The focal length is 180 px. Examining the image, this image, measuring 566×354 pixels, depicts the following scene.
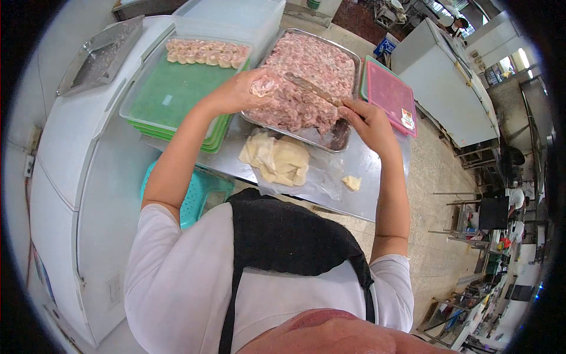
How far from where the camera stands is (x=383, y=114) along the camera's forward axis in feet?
0.852

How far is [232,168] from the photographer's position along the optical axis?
1.695 ft

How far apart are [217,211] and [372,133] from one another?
27.6 centimetres

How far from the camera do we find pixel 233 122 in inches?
20.89

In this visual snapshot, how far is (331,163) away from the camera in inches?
21.98

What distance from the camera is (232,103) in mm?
265

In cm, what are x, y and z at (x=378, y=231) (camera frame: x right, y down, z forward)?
(21.9, 11.8, 35.8)

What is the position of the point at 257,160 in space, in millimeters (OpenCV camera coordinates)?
(-71, -53, 514)

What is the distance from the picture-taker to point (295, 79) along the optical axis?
0.264m

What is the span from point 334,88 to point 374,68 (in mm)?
342

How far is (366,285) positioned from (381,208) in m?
0.181

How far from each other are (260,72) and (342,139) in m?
0.346

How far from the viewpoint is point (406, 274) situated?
0.226m

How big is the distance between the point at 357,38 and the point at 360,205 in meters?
2.509

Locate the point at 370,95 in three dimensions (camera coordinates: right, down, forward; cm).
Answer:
(34.1, -32.4, 58.7)

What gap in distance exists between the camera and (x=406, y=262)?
0.248 m

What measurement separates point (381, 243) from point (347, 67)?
1.964 feet

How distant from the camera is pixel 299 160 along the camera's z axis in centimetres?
51.7
